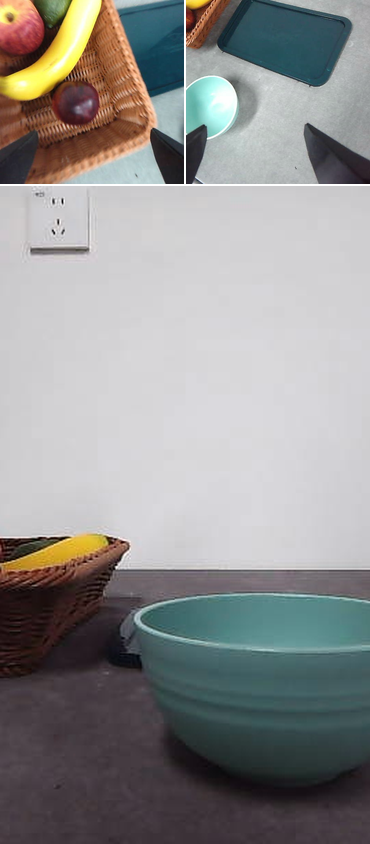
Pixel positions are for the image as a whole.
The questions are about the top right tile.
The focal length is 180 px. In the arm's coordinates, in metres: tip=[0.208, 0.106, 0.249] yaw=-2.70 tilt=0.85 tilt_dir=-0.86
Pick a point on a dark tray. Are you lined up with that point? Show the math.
Dark tray: pixel (285, 40)
Going straight down, the gripper lands at: (292, 156)
Gap right in the image ≈ 0.007 m, after correcting for the viewing angle (in raw pixels, the point is left of the landing spot)
Gap up in the image ≈ 0.237 m
Image right, in the arm's axes = (cos(yaw), sin(yaw)) = (cos(-2.70), sin(-2.70)) = (-0.904, -0.427)
Image up, in the arm's axes = (-sin(yaw), cos(yaw)) = (0.427, -0.904)
Move = gap right × image right + gap up × image up = 0.007 × (-0.904, -0.427) + 0.237 × (0.427, -0.904) = (0.095, -0.217) m
Goal = tip + move = (0.208, 0.106) + (0.095, -0.217) = (0.303, -0.111) m
Length of the move = √(0.095² + (-0.217)²) = 0.237 m
Lined up (within 0.02 m)? 0.237 ≥ 0.02, so no
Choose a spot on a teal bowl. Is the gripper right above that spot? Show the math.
Teal bowl: pixel (207, 106)
Going straight down, the gripper lands at: (292, 156)
Gap right in the image ≈ -0.167 m
Gap up in the image ≈ 0.099 m
Image right, in the arm's axes = (cos(yaw), sin(yaw)) = (cos(-2.70), sin(-2.70)) = (-0.904, -0.427)
Image up, in the arm's axes = (-sin(yaw), cos(yaw)) = (0.427, -0.904)
Move = gap right × image right + gap up × image up = -0.167 × (-0.904, -0.427) + 0.099 × (0.427, -0.904) = (0.193, -0.018) m
Goal = tip + move = (0.208, 0.106) + (0.193, -0.018) = (0.401, 0.088) m
Length of the move = √(0.193² + (-0.018)²) = 0.194 m
Lined up (within 0.02 m)? 0.194 ≥ 0.02, so no
